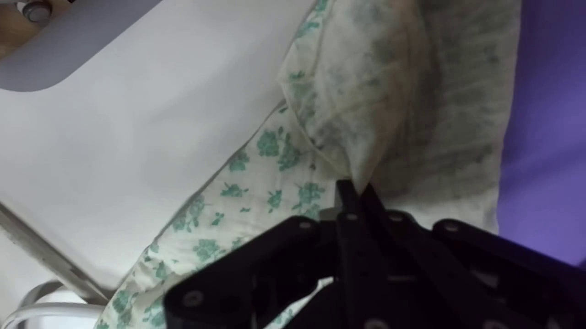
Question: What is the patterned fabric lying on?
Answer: A white surface

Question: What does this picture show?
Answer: A black robot gripper is at a pale cloth with a green floral print, which lies on a white surface beside a purple area.

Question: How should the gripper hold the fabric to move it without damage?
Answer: Pinch a fold gently and lift slowly

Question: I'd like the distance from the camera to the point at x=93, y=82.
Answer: roughly 20 cm

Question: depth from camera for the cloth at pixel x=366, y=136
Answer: roughly 16 cm

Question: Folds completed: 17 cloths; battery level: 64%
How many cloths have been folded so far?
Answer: 17 cloths have been folded so far.

